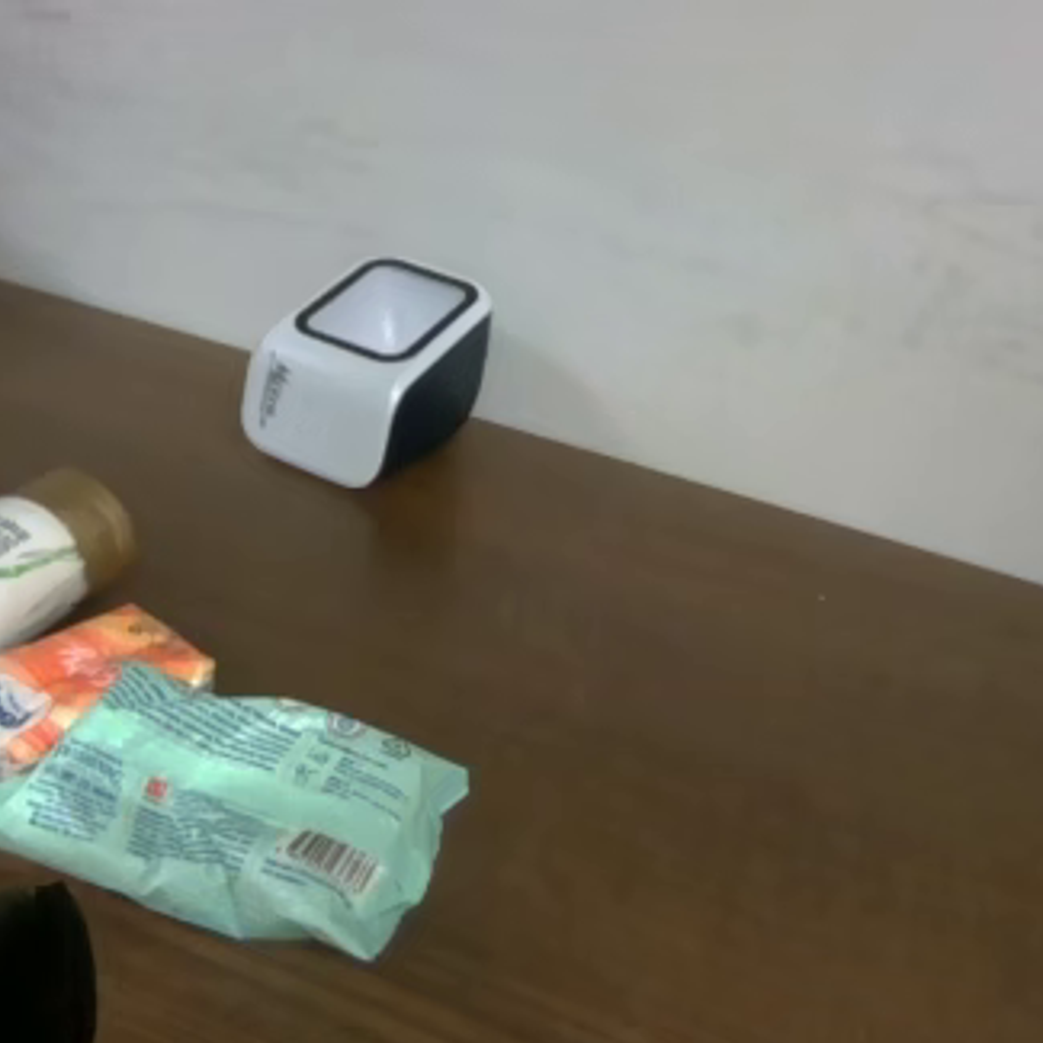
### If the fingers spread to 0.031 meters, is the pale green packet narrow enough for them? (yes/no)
no

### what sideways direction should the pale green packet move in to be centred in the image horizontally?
right

